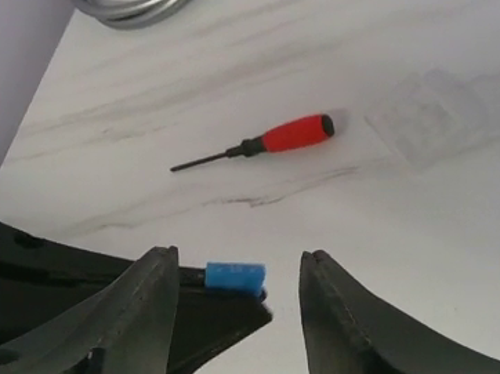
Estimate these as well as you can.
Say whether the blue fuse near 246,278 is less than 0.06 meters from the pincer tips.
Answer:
yes
